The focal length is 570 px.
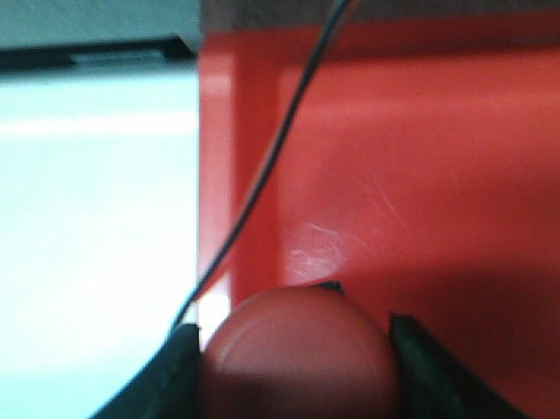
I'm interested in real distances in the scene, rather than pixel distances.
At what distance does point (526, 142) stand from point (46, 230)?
7.57 inches

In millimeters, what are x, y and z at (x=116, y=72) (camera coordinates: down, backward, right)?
(-57, -244, -69)

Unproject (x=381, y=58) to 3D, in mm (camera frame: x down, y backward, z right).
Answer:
(-58, -220, 39)

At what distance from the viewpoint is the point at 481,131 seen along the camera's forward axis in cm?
21.5

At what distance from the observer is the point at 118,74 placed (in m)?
0.244

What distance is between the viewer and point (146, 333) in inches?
8.99

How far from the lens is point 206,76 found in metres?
0.204

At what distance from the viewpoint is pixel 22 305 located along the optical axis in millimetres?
238

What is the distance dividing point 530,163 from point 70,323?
188 millimetres

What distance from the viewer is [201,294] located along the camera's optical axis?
0.635 feet

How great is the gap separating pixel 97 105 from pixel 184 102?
0.122ft

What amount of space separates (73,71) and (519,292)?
19.9cm

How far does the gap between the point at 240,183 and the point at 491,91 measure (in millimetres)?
101

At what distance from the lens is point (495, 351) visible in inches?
8.11

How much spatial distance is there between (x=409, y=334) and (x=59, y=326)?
175 millimetres

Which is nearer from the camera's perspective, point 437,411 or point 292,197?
point 437,411

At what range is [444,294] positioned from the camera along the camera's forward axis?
0.692 feet

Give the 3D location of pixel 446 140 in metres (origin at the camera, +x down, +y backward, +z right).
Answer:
(-0.026, -0.217, 0.063)

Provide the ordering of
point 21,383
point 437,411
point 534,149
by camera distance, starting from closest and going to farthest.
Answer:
point 437,411
point 534,149
point 21,383

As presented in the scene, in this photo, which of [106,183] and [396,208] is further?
[106,183]

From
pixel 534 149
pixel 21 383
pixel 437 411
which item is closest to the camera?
pixel 437 411

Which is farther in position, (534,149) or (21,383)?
(21,383)

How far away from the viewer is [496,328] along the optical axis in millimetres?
207
